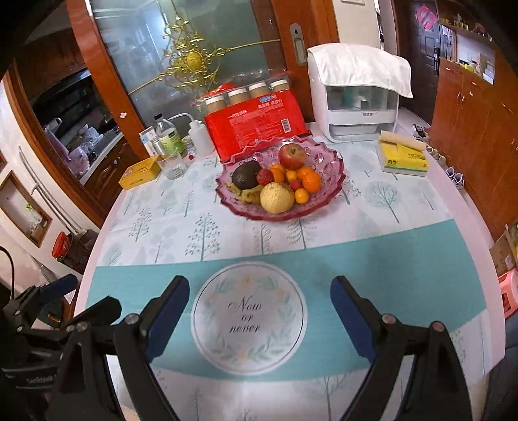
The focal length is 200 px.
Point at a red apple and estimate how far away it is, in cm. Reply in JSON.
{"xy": [292, 154], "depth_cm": 41.3}
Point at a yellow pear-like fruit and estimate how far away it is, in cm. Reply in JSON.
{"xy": [277, 198], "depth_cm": 36.0}
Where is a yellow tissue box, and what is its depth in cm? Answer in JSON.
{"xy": [146, 170], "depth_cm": 61.2}
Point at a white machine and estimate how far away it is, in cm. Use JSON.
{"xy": [356, 88], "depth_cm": 38.8}
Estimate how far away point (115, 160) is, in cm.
132.3
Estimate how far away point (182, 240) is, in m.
0.432
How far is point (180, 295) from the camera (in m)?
0.102
